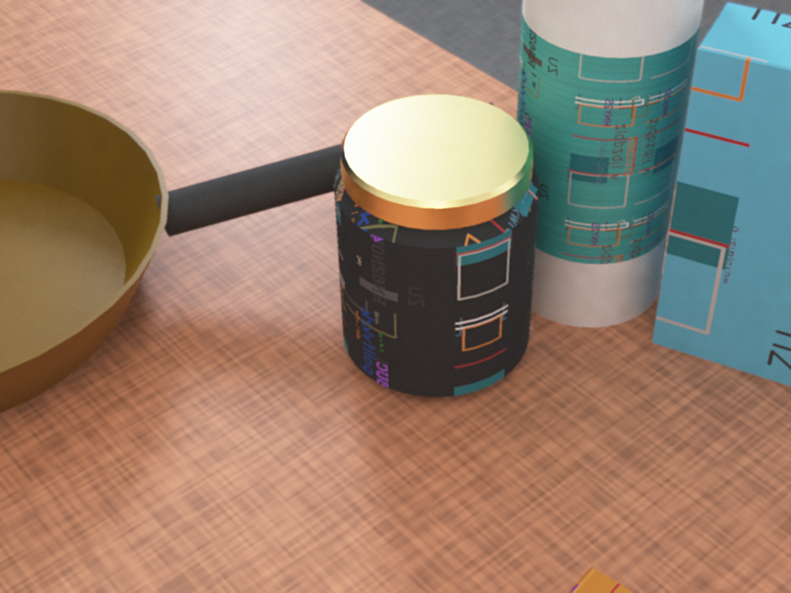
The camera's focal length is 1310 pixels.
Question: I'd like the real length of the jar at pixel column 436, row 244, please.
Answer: 0.13 metres or so.

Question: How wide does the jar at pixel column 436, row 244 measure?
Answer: 0.09 metres

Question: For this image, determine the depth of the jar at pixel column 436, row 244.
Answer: It's 0.53 metres away.

